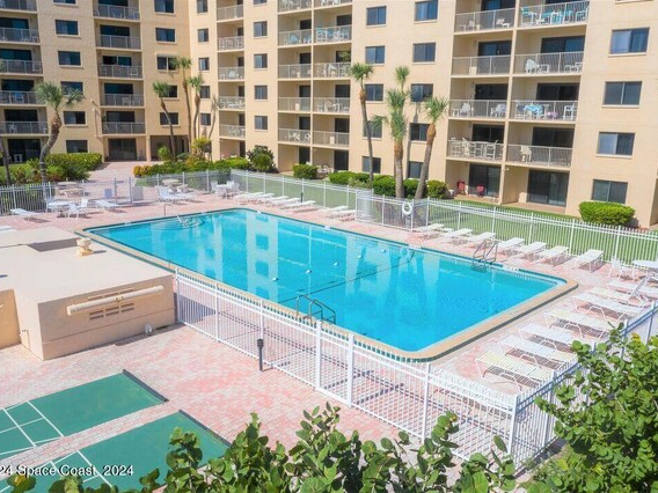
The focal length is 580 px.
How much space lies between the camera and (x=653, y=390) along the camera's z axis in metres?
5.72

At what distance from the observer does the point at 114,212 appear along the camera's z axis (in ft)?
99.6

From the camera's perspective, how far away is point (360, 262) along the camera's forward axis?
23761 millimetres

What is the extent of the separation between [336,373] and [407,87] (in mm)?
27541

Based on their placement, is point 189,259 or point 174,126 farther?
point 174,126

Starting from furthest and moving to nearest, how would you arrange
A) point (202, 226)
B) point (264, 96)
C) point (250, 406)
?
1. point (264, 96)
2. point (202, 226)
3. point (250, 406)

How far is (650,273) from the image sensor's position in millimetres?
19229

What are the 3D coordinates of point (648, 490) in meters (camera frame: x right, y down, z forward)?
(2.87, 2.19, 5.15)

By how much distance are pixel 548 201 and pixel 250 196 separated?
56.9ft

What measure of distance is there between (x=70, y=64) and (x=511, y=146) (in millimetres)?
36350

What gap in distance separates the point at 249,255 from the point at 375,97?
1796 cm

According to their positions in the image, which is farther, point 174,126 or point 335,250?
point 174,126

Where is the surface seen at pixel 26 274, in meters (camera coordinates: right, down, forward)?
(-7.79, 0.73, 15.04)

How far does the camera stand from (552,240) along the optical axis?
77.2 ft

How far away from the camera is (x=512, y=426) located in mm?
9121

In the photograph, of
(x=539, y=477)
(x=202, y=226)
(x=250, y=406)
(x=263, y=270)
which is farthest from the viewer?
(x=202, y=226)

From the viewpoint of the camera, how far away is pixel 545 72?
30.9m

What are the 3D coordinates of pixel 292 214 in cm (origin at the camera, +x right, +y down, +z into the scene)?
(-193, -169, 3074)

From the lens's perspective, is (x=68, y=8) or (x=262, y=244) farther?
(x=68, y=8)

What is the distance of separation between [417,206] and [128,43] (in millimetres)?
34917

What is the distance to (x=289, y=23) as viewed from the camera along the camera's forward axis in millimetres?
44281

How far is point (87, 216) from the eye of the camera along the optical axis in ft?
95.9

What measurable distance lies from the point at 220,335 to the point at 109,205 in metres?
18.2
